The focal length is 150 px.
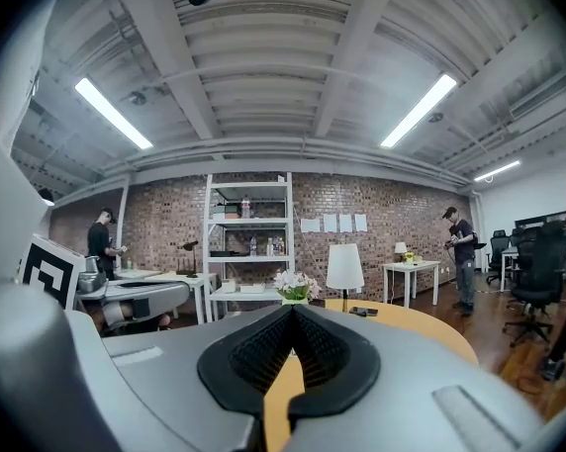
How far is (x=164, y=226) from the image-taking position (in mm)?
2171

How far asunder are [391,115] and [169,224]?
3.849 m

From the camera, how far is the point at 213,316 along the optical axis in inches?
76.97

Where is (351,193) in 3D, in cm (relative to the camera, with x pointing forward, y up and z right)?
(237.1, 56.7, 116.5)

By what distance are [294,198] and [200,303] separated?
6.314 ft

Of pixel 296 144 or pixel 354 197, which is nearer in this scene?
pixel 296 144

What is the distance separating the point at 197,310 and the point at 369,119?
3472 millimetres

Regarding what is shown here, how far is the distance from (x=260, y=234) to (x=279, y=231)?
0.281 meters

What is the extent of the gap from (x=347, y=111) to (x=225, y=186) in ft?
6.402

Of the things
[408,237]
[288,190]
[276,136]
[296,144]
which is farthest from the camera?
[408,237]

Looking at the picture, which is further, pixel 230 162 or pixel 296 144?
pixel 230 162

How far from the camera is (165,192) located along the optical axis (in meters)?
2.264

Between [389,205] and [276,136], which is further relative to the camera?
[389,205]

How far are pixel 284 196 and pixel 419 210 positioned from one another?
281.7 centimetres

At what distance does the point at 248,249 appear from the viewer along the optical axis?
215.0 cm

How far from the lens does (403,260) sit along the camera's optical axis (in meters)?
2.157

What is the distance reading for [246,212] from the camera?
5.727 feet

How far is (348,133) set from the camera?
7.059ft

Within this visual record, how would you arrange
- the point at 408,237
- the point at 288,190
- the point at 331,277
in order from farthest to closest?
1. the point at 408,237
2. the point at 288,190
3. the point at 331,277

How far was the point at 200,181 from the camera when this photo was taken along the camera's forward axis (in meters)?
2.307

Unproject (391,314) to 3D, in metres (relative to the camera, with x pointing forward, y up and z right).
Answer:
(0.590, -0.457, 0.559)

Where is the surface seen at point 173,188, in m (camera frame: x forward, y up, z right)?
(2.279, 0.663, -1.901)

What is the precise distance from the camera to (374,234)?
7.473ft
